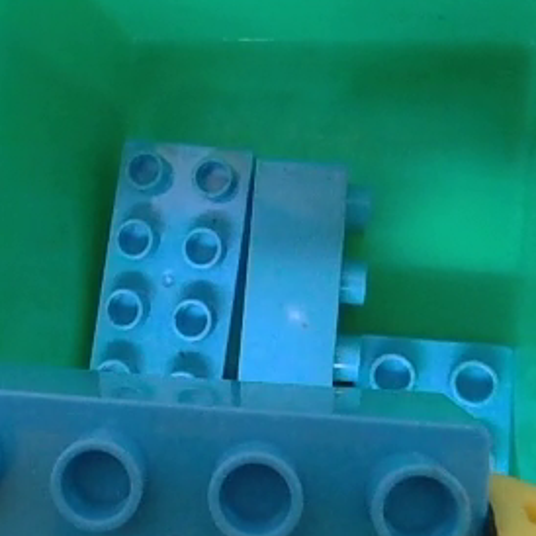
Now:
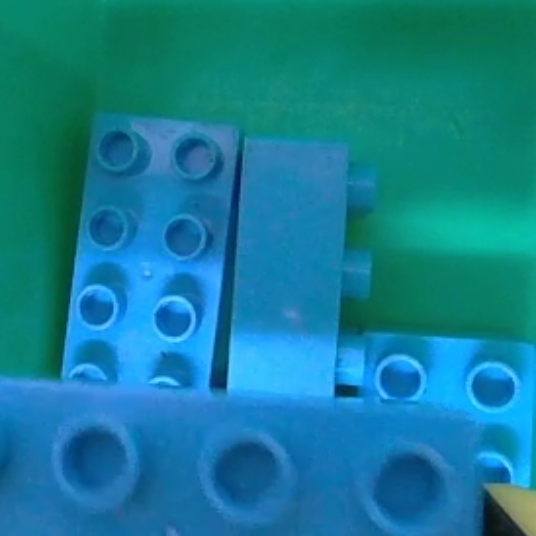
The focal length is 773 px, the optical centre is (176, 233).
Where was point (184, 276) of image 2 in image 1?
[202, 283]
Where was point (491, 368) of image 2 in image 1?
[473, 367]
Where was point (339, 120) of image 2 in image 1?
[342, 149]
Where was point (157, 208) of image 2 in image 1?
[178, 222]
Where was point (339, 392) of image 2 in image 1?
[337, 385]
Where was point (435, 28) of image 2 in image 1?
[427, 70]
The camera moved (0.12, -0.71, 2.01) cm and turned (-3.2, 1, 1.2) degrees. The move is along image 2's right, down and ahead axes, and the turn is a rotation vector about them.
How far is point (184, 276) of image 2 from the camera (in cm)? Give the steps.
Same point in image 1: (202, 283)
Lens distortion: small
Corrected for the turn = (202, 283) rotated by (3.2, -1, -1.2) degrees = (189, 239)
Disparity in y = 239 - 276 = -37 px
Pixels from centre = 239 - 233 = 6 px
Depth = (focal length · move down - pixels from centre · move ahead) / disparity = (773 · (-0.71) - 6 · 2.01) / (-37) = (-548.83 - 12.06) / (-37) = -560.89 / (-37) = 15.2 cm
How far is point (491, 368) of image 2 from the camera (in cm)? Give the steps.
Same point in image 1: (473, 367)
Lens distortion: small
Corrected for the turn = (473, 367) rotated by (3.2, -1, -1.2) degrees = (458, 316)
Disparity in y = 316 - 368 = -52 px
Pixels from centre = 316 - 233 = 83 px
Depth = (focal length · move down - pixels from centre · move ahead) / disparity = (773 · (-0.71) - 83 · 2.01) / (-52) = (-548.83 - 166.83) / (-52) = -715.66 / (-52) = 13.8 cm
